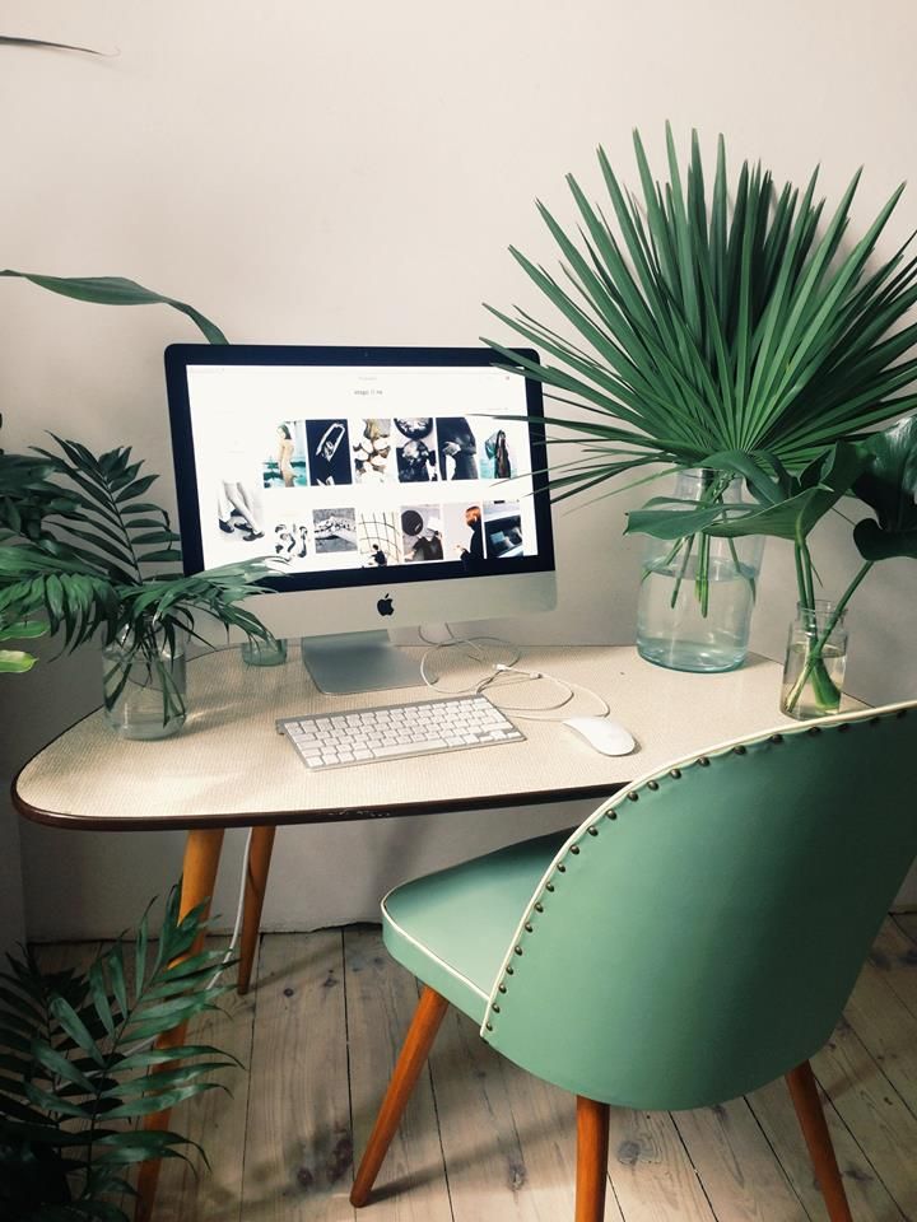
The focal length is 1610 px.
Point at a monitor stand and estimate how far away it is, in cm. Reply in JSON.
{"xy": [358, 663], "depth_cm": 242.7}
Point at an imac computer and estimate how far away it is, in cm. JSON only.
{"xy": [364, 489], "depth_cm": 234.7}
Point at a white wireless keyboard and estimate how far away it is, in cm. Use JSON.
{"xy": [396, 732], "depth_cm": 218.2}
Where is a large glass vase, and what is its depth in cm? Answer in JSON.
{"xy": [698, 589], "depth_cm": 242.1}
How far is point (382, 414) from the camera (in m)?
2.35
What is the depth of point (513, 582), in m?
2.44
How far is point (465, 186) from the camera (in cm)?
259.9
